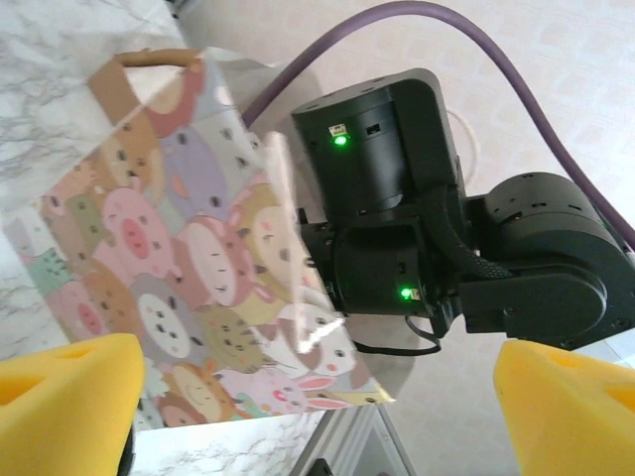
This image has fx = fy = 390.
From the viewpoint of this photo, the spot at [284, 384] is 232 mm away.
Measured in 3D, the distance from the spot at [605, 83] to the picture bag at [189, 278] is 529 mm.
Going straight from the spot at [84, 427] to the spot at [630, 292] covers 191 mm.
